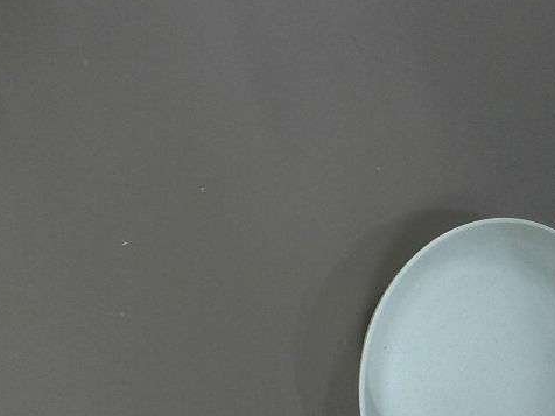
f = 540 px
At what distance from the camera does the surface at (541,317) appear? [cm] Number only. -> 37.3
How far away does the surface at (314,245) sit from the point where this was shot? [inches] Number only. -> 13.2
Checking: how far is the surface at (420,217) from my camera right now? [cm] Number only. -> 35.7
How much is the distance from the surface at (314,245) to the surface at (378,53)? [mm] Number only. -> 131
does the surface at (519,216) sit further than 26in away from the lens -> nope
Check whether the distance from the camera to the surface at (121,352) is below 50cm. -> yep
